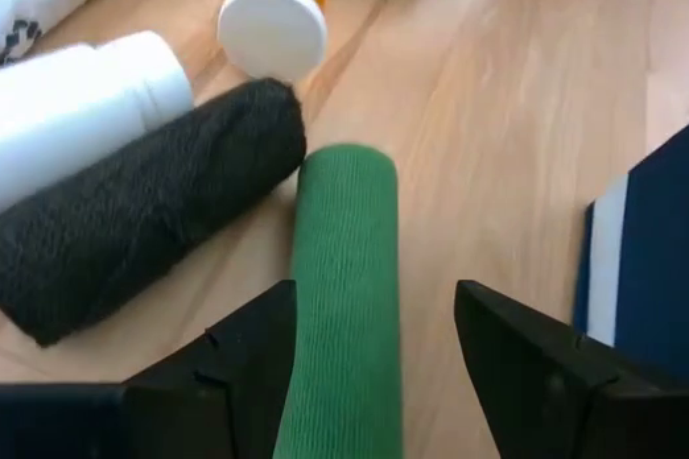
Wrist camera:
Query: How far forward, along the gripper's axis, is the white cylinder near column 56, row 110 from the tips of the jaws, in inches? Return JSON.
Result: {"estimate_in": 1.1}
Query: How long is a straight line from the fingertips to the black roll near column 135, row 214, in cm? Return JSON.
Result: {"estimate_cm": 6.9}
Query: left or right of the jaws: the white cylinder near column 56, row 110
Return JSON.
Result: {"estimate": "left"}
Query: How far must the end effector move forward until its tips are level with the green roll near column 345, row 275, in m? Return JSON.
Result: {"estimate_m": 0.017}
